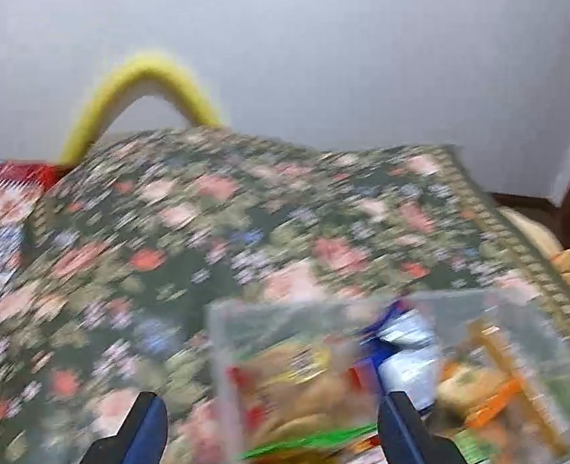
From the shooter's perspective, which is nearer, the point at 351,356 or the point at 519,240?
the point at 351,356

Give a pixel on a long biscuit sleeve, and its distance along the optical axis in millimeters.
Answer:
(514, 384), 232 millimeters

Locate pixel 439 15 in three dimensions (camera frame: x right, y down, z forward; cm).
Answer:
(58.0, -84.5, 133.6)

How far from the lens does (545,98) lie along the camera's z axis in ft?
5.484

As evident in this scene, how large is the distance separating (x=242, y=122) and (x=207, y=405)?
126.9 centimetres

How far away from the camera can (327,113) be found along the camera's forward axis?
4.885 ft

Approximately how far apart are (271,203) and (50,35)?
1113 mm

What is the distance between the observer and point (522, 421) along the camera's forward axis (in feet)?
0.705

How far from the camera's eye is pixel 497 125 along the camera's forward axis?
1.709 meters

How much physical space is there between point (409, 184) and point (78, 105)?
111.6 cm

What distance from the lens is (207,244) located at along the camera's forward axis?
1.223 ft

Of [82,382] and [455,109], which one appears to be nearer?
[82,382]

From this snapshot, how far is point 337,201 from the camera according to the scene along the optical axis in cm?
50.6

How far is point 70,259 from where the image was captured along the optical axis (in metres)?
0.365

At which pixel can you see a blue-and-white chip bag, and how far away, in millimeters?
(407, 344), 228 millimeters

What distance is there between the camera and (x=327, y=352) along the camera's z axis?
0.714 ft

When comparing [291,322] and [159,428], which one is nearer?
[159,428]

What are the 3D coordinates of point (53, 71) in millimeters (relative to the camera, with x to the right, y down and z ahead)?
(-733, -549, 1103)

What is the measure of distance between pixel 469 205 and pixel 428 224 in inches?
4.08
